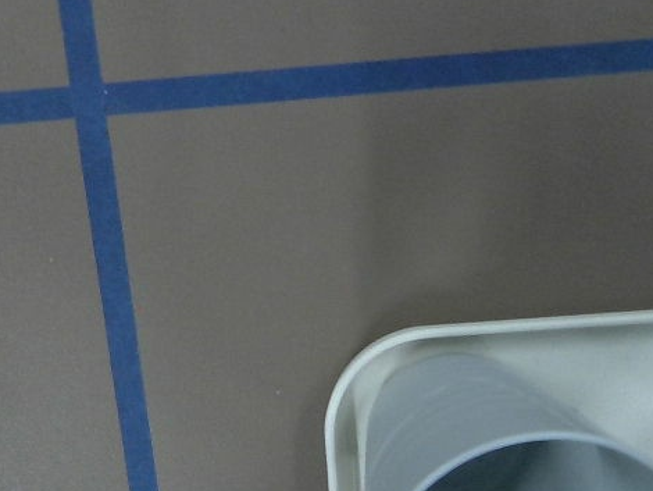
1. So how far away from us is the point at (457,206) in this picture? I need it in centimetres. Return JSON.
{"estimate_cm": 21.4}
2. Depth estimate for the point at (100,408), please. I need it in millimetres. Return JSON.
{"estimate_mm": 218}
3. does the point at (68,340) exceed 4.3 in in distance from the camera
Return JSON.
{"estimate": true}
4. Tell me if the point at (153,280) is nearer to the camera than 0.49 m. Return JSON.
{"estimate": true}
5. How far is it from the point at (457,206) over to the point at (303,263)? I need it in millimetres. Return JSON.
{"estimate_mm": 54}
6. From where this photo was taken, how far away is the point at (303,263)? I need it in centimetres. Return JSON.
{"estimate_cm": 21.4}
